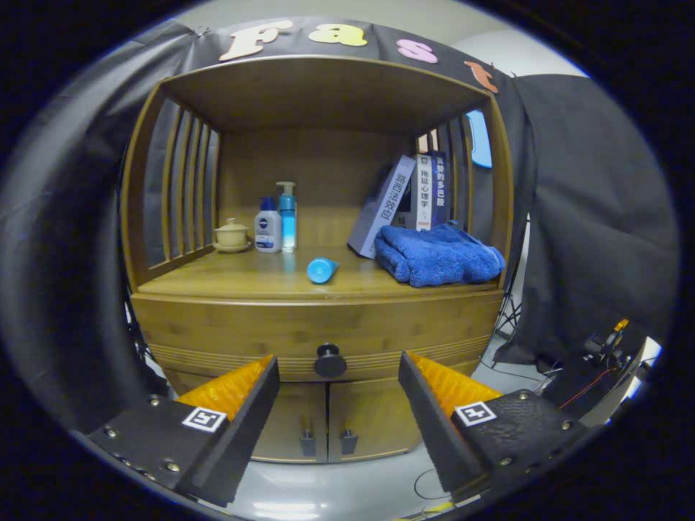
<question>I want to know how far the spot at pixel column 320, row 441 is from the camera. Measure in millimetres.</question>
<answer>Roughly 323 mm.</answer>
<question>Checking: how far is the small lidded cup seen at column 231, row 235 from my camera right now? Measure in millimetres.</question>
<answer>It's 470 mm away.</answer>
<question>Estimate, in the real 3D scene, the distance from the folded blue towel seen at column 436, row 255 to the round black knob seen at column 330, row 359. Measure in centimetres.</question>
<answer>19.6 cm or so.</answer>
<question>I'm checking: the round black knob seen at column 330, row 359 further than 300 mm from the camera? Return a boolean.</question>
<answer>false</answer>
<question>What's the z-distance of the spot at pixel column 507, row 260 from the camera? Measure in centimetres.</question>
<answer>I'd say 30.7 cm.</answer>
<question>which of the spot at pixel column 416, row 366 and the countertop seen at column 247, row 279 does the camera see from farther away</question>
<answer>The countertop seen at column 247, row 279 is the farther one.</answer>
